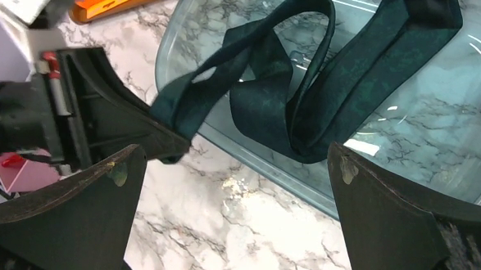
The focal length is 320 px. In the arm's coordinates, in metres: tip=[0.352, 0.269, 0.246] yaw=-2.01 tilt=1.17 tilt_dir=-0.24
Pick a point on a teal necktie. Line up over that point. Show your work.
Teal necktie: at (418, 18)
Where the gripper would land: (331, 173)
Error right in the picture ≈ 0.104 m
Error up in the picture ≈ 0.150 m
Picture right, in the arm's axes = (cos(yaw), sin(yaw)) = (cos(-2.01), sin(-2.01)) = (-0.425, -0.905)
Picture up, in the arm's axes = (-sin(yaw), cos(yaw)) = (0.905, -0.425)
Move = error right × picture right + error up × picture up = 0.104 × (-0.425, -0.905) + 0.150 × (0.905, -0.425) = (0.092, -0.158) m
Goal = tip + move = (0.352, 0.269) + (0.092, -0.158) = (0.444, 0.111) m
Distance to move = √(0.092² + (-0.158)²) = 0.183 m
Lined up to begin with (within 0.02 m)? 0.183 ≥ 0.02, so no
